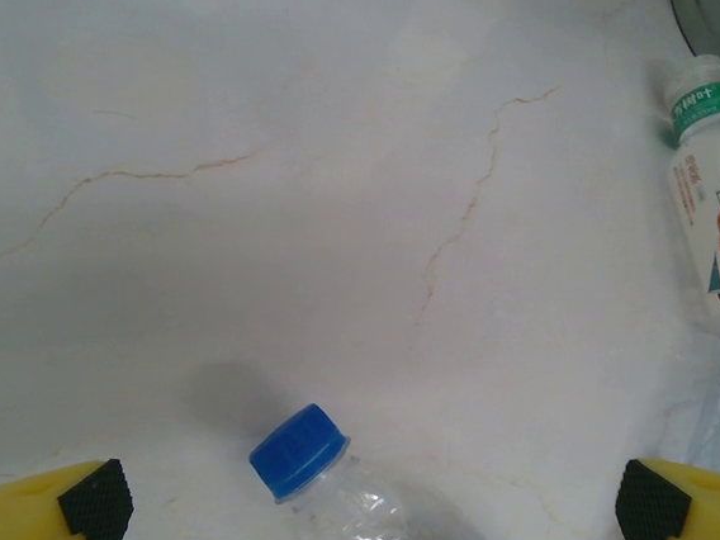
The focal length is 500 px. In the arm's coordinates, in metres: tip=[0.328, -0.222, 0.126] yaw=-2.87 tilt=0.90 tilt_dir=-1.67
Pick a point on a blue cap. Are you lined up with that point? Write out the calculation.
Blue cap: at (308, 440)
Going straight down, the gripper lands at: (273, 489)
Error right in the image ≈ 0.008 m
Error up in the image ≈ 0.015 m
Image right, in the arm's axes = (cos(yaw), sin(yaw)) = (cos(-2.87), sin(-2.87)) = (-0.963, -0.268)
Image up, in the arm's axes = (-sin(yaw), cos(yaw)) = (0.268, -0.963)
Move = error right * image right + error up * image up = 0.008 * (-0.963, -0.268) + 0.015 * (0.268, -0.963) = (-0.004, -0.017) m
Target = tip + move = (0.328, -0.222) + (-0.004, -0.017) = (0.324, -0.239) m
Length of the move = sqrt((-0.004)^2 + (-0.017)^2) = 0.017 m
Lined up (within 0.02 m)? 0.017 < 0.02, so yes
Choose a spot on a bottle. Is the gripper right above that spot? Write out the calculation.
Bottle: at (718, 173)
Going straight down, the gripper lands at: (273, 489)
Error right in the image ≈ 0.268 m
Error up in the image ≈ 0.182 m
Image right, in the arm's axes = (cos(yaw), sin(yaw)) = (cos(-2.87), sin(-2.87)) = (-0.963, -0.268)
Image up, in the arm's axes = (-sin(yaw), cos(yaw)) = (0.268, -0.963)
Move = error right * image right + error up * image up = 0.268 * (-0.963, -0.268) + 0.182 * (0.268, -0.963) = (-0.209, -0.247) m
Target = tip + move = (0.328, -0.222) + (-0.209, -0.247) = (0.119, -0.469) m
Length of the move = sqrt((-0.209)^2 + (-0.247)^2) = 0.324 m
Lined up (within 0.02 m)? 0.324 >= 0.02, so no
